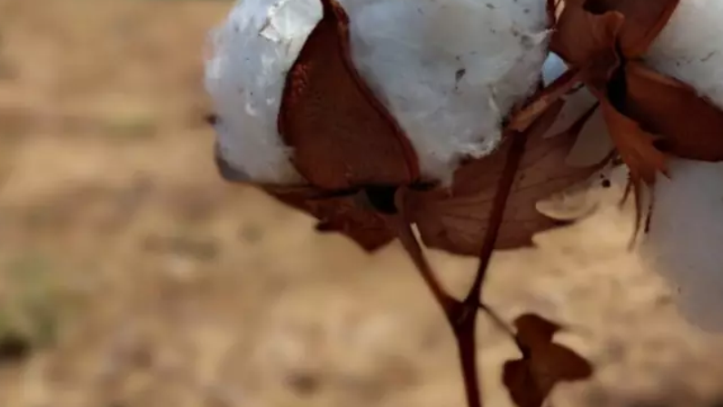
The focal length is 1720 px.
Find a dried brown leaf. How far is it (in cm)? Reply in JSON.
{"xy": [480, 189], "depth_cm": 34.0}
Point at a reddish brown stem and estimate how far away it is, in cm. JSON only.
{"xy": [470, 332], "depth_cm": 36.1}
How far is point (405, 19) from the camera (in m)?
0.309
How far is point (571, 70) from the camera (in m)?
0.319
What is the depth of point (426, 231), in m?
0.352
